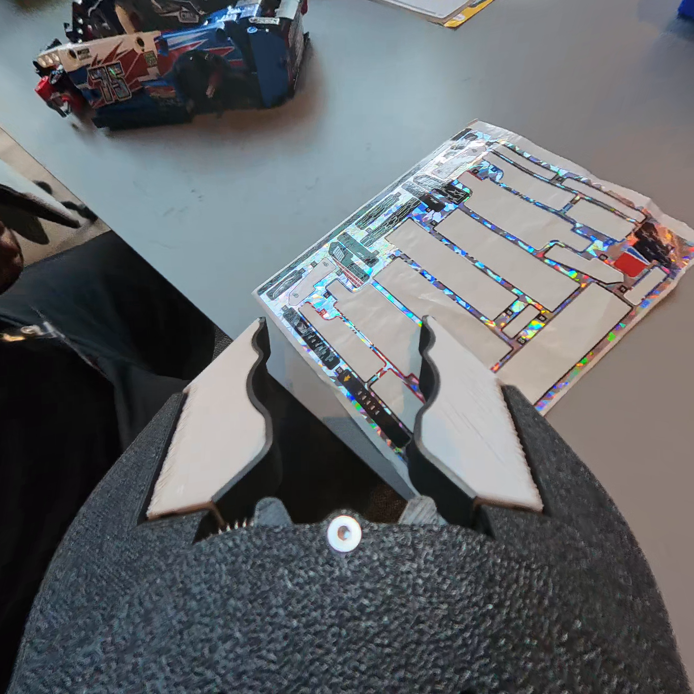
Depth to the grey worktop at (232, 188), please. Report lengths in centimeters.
22.5 centimeters

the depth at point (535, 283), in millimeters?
159 millimeters

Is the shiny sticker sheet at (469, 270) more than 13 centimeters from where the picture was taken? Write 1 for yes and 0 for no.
1

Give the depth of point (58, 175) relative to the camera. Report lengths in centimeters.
26.5 centimeters

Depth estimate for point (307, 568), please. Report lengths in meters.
0.047 meters

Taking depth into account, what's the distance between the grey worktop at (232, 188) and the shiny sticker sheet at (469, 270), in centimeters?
18.6 centimeters

